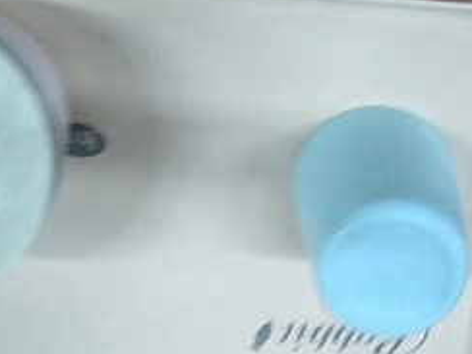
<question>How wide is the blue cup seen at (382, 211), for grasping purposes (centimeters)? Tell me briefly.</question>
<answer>The width of the blue cup seen at (382, 211) is 6.0 centimeters.</answer>
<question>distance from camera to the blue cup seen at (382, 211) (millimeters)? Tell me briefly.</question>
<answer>The blue cup seen at (382, 211) appears at a camera distance of 258 millimeters.</answer>
